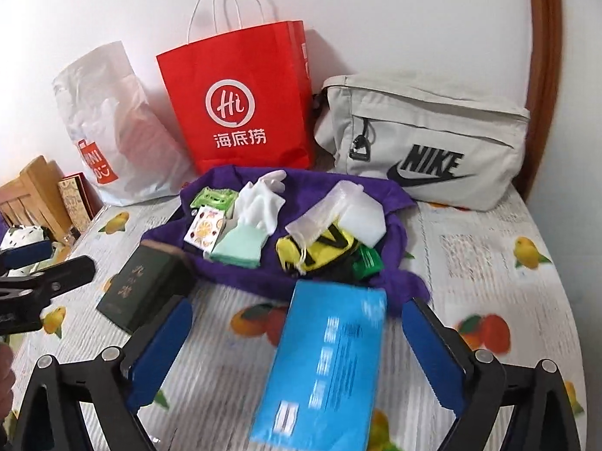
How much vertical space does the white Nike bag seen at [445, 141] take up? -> 177mm
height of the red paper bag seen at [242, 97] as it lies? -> 262mm
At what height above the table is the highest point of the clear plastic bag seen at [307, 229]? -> 67mm
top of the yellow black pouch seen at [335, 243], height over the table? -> 39mm
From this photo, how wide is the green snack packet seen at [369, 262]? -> 36mm
